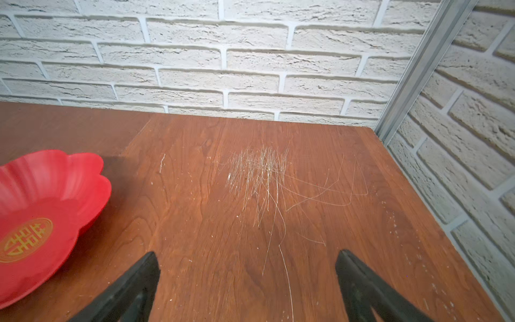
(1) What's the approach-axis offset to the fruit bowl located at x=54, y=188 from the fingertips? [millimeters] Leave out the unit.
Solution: 196
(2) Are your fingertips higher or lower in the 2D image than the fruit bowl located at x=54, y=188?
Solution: lower
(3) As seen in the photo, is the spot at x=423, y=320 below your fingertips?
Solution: yes
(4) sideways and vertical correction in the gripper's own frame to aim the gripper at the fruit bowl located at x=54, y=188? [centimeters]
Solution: left by 32.9 and down by 9.8
